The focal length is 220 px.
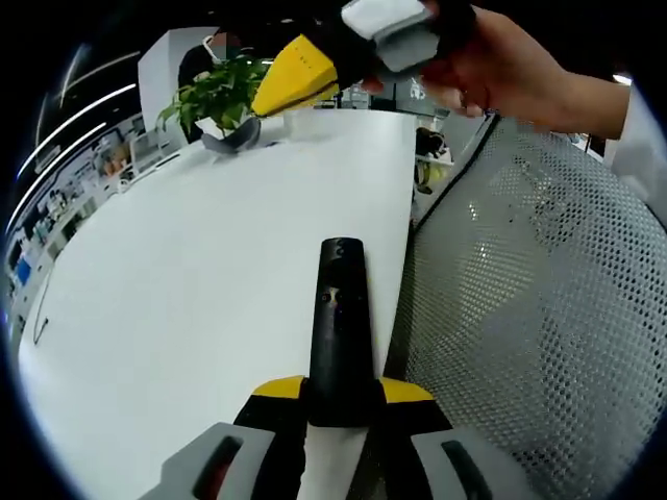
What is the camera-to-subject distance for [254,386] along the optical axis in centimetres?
11.9

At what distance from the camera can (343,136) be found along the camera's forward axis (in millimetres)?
536

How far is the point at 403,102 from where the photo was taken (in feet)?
15.25

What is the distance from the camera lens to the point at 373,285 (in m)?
0.18

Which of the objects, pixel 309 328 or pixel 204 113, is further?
pixel 204 113

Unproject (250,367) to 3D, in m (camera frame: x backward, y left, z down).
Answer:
(-0.128, 0.063, 0.066)

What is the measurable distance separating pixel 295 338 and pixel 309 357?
0.059 ft

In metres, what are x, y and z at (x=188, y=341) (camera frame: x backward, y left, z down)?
(-0.137, 0.125, 0.058)

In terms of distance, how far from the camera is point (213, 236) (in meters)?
0.23

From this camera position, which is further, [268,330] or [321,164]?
[321,164]

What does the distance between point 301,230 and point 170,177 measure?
1.755 feet

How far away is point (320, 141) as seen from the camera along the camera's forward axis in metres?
0.50

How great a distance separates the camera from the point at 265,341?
0.14 meters

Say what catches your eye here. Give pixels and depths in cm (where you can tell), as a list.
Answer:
- potted green plant (219, 94)
- black remote control (342, 314): 13.1 cm

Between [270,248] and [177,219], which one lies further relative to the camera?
[177,219]

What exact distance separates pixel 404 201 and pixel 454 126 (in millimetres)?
1137

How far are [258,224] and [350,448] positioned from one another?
9.24 inches

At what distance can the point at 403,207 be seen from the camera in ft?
0.86
